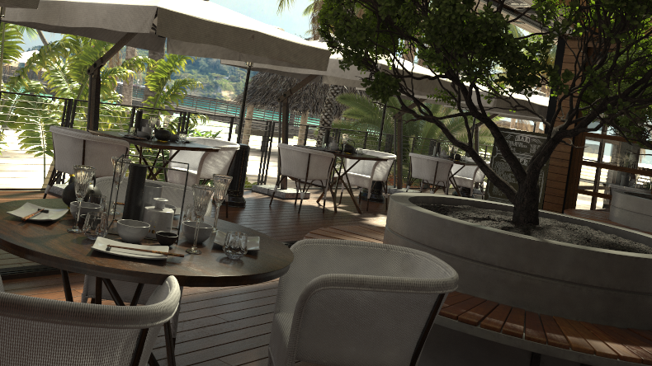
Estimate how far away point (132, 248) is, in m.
2.350
